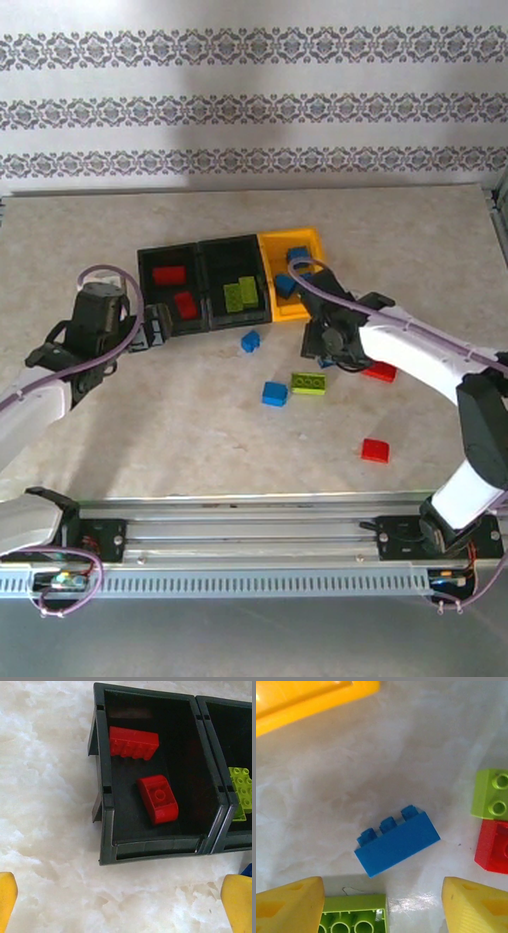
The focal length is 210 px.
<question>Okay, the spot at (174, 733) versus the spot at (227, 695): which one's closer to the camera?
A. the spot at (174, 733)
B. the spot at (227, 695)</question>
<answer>A. the spot at (174, 733)</answer>
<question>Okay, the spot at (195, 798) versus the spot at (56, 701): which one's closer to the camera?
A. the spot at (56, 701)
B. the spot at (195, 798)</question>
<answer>B. the spot at (195, 798)</answer>
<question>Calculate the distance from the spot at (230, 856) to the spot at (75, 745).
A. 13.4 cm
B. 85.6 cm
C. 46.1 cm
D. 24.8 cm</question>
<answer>D. 24.8 cm</answer>
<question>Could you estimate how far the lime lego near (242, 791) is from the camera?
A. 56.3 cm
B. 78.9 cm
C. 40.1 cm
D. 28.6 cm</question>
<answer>D. 28.6 cm</answer>
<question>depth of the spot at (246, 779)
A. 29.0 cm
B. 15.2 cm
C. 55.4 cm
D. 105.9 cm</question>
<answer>A. 29.0 cm</answer>
